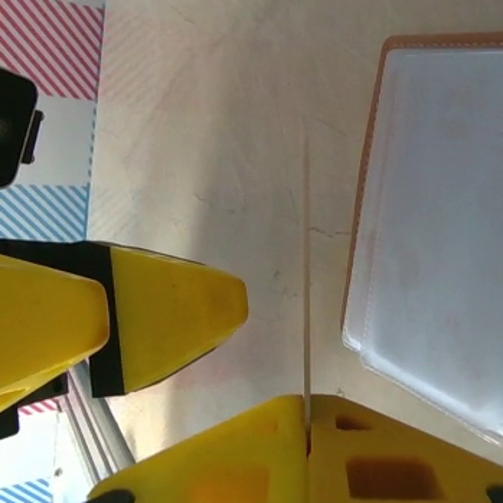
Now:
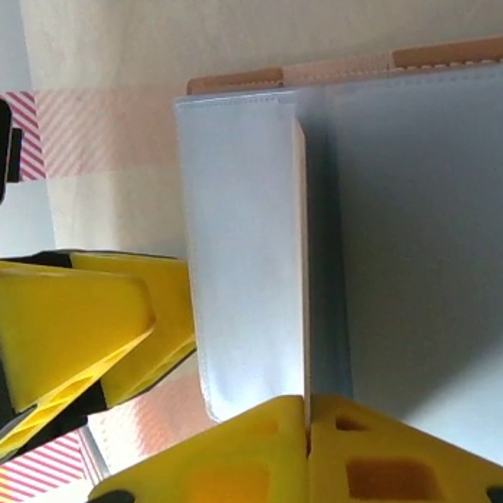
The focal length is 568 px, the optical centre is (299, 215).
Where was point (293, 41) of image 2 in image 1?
out of view
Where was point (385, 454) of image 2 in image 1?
on the gripper
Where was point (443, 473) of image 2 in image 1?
on the gripper
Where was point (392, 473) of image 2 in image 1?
on the gripper
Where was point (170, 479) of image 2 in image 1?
on the gripper
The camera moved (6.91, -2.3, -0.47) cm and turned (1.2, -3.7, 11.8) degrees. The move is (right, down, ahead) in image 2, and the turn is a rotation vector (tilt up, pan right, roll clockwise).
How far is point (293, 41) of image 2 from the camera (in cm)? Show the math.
Match in image 1: out of view, so can't triangulate
Depth by eye ≈ 13.1 cm
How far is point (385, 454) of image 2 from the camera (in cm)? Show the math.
Match in image 1: it moves with the camera, so can't triangulate
Depth by eye ≈ 7.1 cm
